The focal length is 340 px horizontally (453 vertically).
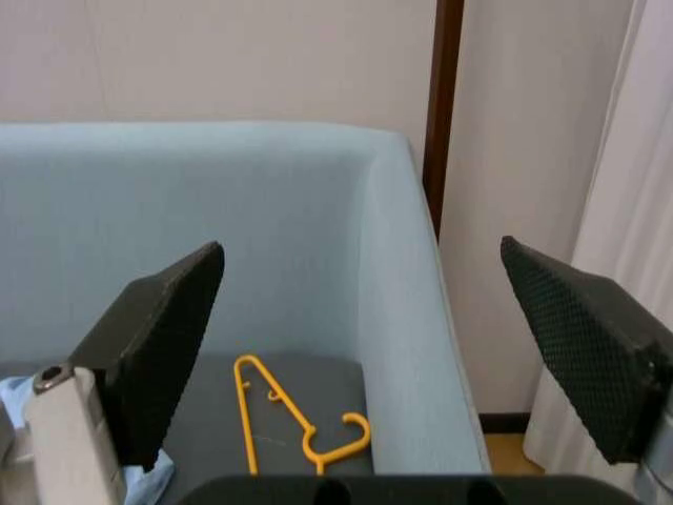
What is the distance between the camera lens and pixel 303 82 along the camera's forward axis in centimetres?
72.6

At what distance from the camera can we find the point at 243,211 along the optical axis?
68.5 centimetres

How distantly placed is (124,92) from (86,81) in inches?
3.07

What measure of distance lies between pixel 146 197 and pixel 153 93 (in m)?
0.188

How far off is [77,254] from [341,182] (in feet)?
1.836

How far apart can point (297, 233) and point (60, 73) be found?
56.4 centimetres

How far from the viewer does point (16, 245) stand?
0.695 metres

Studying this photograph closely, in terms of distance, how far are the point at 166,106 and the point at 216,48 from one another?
14.8cm

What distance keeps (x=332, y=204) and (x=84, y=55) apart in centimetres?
57.0

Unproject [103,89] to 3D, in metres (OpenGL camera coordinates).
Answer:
(-0.495, 0.266, -0.726)

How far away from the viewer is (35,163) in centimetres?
64.9

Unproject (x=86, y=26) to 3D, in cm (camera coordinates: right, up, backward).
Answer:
(-50.2, 34.8, -68.7)

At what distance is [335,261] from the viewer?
2.357ft

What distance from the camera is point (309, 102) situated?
0.738 metres

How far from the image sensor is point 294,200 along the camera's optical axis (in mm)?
680

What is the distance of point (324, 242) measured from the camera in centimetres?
70.7

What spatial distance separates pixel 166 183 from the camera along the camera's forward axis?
66.7 cm

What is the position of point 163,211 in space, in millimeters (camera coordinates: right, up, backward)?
(-340, 65, -680)
